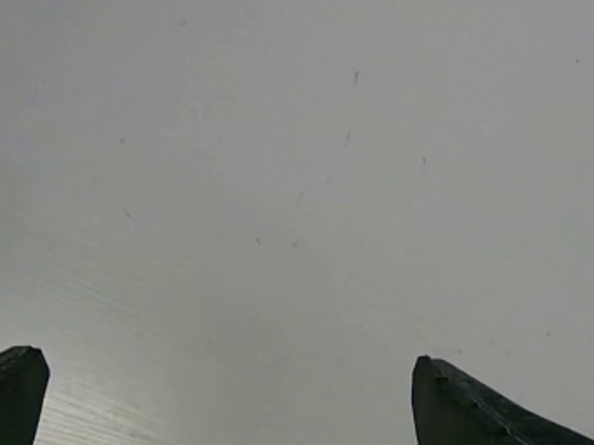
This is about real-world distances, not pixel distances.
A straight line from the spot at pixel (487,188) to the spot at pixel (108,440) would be 34.7 cm long.
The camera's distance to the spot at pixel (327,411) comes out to 44.1 cm.
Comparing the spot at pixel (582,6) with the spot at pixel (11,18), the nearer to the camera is the spot at pixel (11,18).
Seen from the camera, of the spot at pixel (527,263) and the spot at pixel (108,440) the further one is the spot at pixel (527,263).
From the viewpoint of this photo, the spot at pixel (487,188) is 55.6 cm away.
